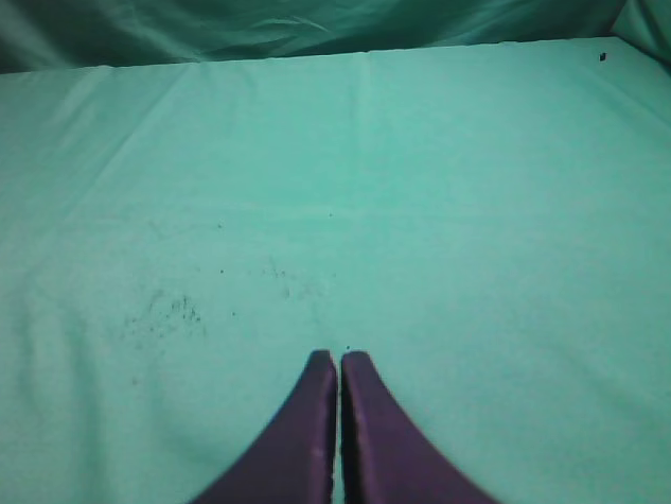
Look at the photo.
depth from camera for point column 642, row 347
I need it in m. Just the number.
0.272
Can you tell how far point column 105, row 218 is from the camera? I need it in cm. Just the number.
42.5
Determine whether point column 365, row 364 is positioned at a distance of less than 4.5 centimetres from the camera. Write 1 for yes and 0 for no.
0
